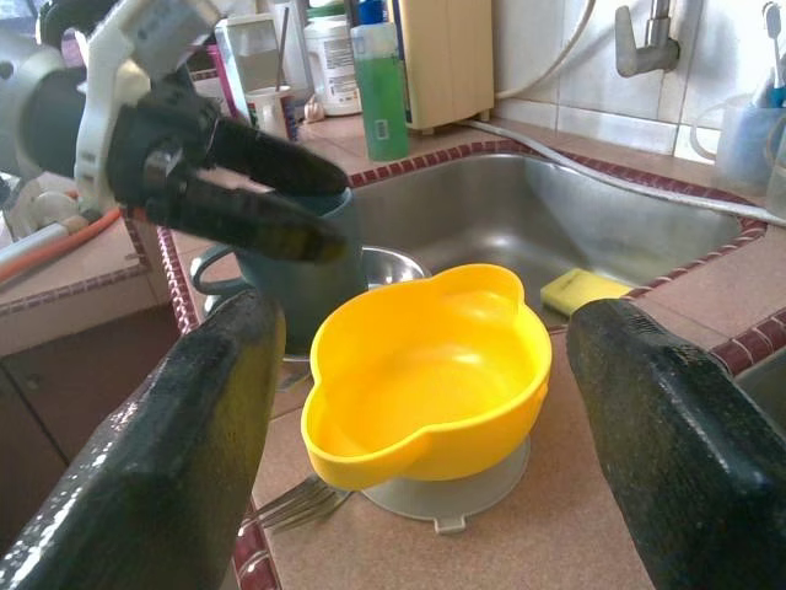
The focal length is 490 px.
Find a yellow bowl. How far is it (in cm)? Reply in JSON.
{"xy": [430, 382], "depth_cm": 26.3}
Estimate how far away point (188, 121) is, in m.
0.218
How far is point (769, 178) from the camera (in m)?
0.407
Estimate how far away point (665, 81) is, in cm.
56.5
